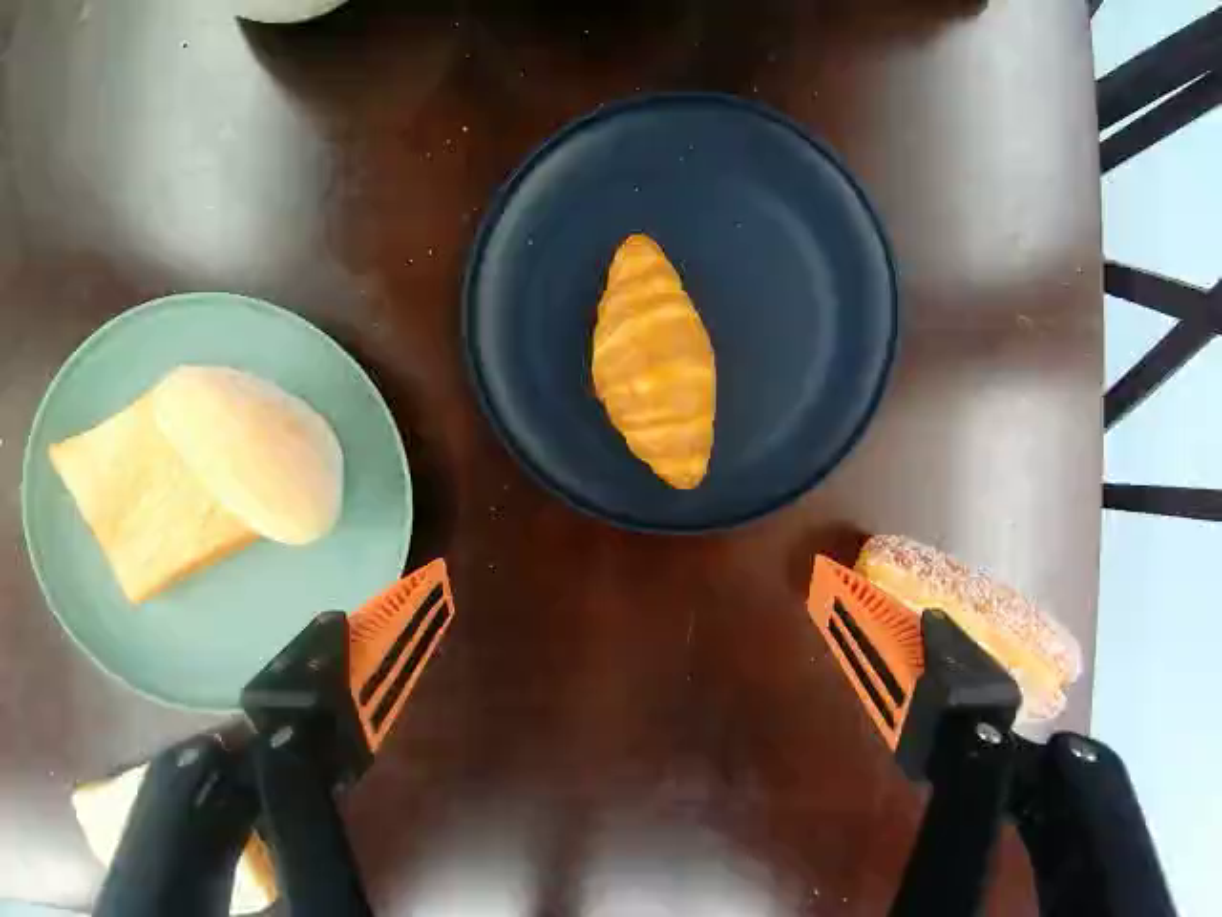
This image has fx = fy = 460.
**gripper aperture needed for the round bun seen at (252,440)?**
6.5cm

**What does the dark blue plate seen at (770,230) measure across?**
25.7cm

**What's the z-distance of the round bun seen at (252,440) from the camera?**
23.3cm

